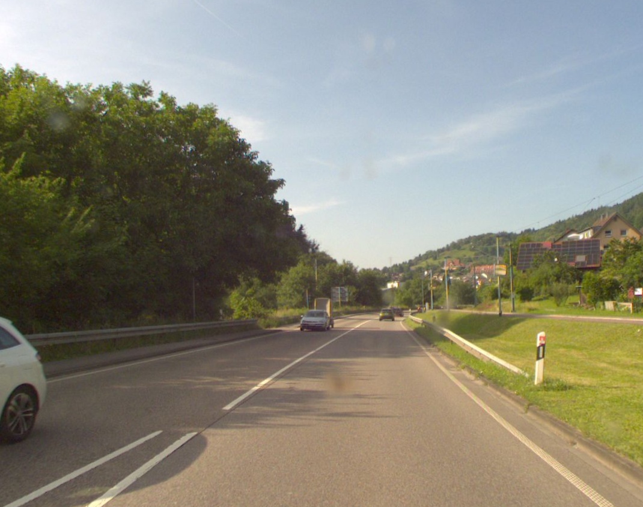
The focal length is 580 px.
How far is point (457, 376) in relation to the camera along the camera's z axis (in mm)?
13133

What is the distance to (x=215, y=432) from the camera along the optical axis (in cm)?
717

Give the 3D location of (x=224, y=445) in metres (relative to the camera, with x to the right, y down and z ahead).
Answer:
(-1.10, 2.15, 6.46)

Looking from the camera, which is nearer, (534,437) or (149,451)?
(149,451)

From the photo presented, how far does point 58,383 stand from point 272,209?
25.5 m

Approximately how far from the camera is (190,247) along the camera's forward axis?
33.4 m

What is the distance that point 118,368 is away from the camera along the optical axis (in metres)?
15.0

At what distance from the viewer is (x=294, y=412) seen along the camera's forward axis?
8.61 meters

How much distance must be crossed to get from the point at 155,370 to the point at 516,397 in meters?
9.04

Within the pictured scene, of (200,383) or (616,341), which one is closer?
(200,383)

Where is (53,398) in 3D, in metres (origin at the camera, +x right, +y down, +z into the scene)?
(-3.43, 1.85, 7.36)

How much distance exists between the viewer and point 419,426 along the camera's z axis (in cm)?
750

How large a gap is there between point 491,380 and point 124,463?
7.65 meters

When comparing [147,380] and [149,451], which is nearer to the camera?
[149,451]

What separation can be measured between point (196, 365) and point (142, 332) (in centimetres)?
678

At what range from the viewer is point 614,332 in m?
18.9

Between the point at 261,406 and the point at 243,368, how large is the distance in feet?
20.0

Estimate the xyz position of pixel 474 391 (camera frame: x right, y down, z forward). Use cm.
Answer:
(283, 254, 1059)

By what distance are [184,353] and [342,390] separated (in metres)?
10.6

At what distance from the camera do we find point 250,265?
37684mm

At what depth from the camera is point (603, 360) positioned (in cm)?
1574

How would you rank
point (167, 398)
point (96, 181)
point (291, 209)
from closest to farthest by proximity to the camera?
point (167, 398) → point (96, 181) → point (291, 209)

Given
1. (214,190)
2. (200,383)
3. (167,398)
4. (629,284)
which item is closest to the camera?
(167,398)
